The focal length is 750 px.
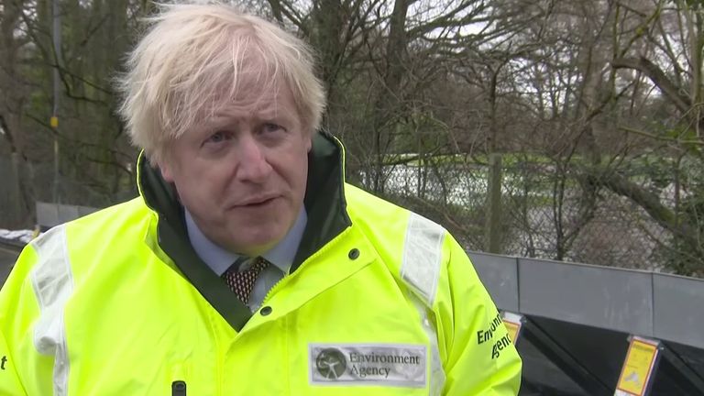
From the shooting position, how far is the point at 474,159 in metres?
6.01

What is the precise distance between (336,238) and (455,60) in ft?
20.4

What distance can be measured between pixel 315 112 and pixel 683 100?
16.0ft

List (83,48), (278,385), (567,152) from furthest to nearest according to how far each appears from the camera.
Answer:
(83,48), (567,152), (278,385)

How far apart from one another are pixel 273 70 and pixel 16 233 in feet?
36.5

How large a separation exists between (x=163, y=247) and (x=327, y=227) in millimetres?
340

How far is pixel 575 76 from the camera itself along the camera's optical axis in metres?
7.13

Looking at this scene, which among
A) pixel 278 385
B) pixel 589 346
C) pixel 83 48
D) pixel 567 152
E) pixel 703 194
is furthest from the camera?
pixel 83 48

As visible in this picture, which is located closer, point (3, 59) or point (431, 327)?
point (431, 327)

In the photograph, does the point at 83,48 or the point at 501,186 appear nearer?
the point at 501,186

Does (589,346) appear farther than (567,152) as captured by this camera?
No

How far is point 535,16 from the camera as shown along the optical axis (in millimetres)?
7969

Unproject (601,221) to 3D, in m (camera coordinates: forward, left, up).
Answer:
(5.04, -1.67, -0.16)

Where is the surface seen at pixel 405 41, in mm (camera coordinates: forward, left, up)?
(8148, -579, 1689)

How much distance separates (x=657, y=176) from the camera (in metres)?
4.80

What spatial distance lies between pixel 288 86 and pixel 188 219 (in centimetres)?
38

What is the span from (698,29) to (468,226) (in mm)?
2268

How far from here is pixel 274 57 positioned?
58.5 inches

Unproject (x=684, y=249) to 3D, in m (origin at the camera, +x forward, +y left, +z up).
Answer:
(4.59, -2.02, -0.31)

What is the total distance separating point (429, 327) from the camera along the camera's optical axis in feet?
5.13

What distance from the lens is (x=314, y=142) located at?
171 cm

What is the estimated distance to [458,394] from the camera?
5.21 ft

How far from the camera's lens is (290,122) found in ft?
4.93
